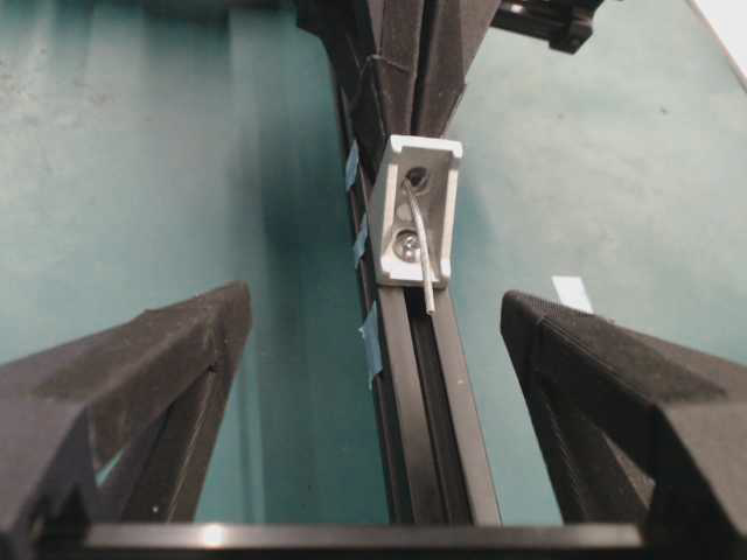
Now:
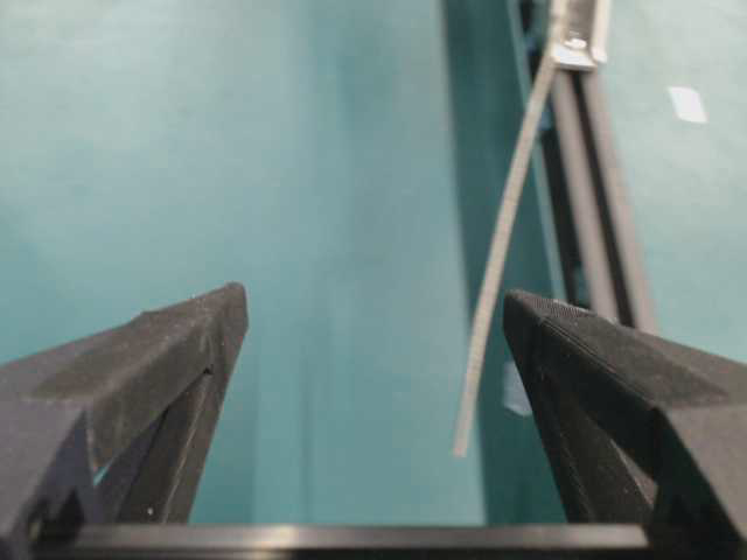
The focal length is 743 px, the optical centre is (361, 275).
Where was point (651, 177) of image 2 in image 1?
hidden
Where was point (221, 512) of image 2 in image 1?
out of view
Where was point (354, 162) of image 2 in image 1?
hidden
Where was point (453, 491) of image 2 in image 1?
out of view
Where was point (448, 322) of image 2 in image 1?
out of view
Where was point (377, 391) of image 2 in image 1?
out of view
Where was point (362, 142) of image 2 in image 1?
hidden
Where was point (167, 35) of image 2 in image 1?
out of view
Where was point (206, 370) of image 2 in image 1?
on the gripper
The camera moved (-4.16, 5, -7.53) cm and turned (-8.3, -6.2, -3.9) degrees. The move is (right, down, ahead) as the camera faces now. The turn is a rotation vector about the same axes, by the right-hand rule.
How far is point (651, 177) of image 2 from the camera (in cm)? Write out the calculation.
Match in image 1: hidden, so can't triangulate
Estimated depth ≈ 29.3 cm
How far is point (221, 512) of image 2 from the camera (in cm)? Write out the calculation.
Match in image 1: out of view, so can't triangulate
Estimated depth ≈ 20.8 cm
